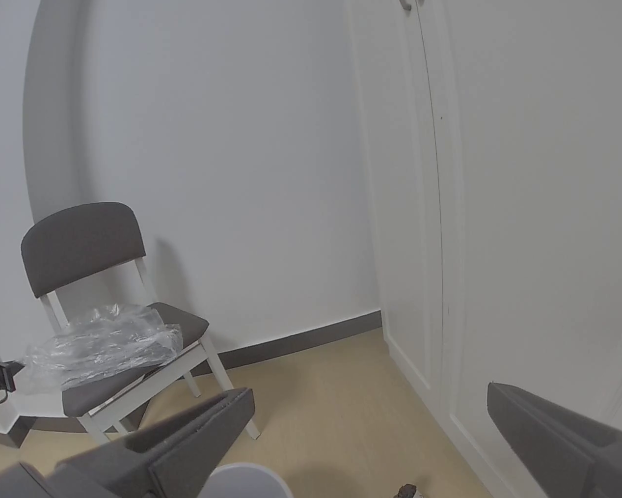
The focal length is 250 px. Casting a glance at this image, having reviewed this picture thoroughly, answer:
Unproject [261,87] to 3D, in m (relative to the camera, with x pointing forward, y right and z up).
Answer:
(0.845, -0.198, 0.578)

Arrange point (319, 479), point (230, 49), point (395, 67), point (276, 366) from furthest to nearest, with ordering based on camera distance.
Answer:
point (276, 366) > point (230, 49) > point (319, 479) > point (395, 67)

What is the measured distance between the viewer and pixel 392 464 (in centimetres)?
51.2

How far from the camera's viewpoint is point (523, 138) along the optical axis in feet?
0.672

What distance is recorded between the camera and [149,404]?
91.5cm

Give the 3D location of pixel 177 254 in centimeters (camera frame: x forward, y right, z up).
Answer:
(94.8, -51.4, -1.5)

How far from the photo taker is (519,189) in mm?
226

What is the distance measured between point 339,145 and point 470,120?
2.258 feet

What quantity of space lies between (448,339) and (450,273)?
0.493ft

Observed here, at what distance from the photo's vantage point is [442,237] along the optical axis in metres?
0.410

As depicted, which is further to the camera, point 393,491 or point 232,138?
point 232,138

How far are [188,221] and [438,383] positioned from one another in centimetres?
96.8

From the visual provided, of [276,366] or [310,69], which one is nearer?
[310,69]

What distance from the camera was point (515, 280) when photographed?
255mm

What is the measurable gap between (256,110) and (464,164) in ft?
2.579

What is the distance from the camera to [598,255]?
138 mm

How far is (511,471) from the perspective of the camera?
0.853 ft

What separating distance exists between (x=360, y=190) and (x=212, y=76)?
709mm

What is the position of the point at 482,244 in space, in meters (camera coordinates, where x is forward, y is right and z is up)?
(0.310, 0.245, 0.009)

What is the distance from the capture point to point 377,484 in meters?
0.471

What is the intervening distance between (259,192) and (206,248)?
0.290 meters

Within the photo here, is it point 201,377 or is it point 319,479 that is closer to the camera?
point 319,479

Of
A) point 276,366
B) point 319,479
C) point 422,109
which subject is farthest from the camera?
point 276,366
